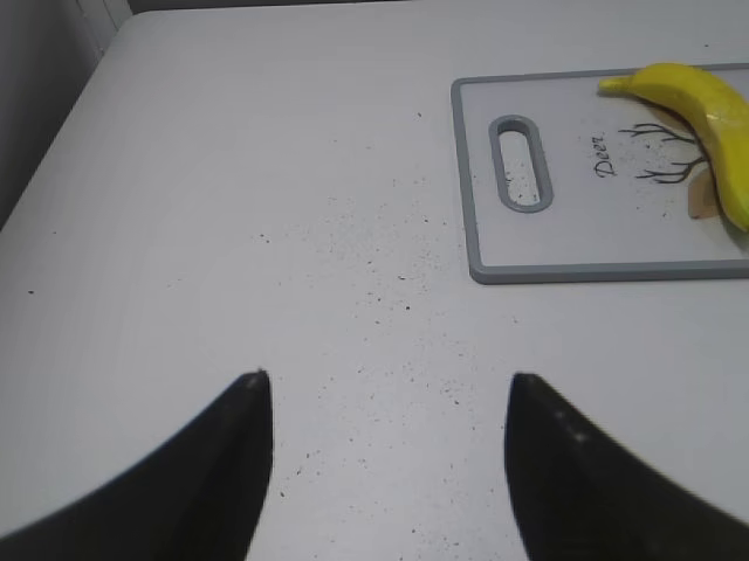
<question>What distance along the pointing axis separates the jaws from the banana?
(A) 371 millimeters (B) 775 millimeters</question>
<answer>(A)</answer>
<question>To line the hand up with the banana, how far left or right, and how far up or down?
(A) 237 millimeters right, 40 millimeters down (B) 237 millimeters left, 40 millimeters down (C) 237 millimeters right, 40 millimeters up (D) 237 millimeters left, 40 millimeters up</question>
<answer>(C)</answer>
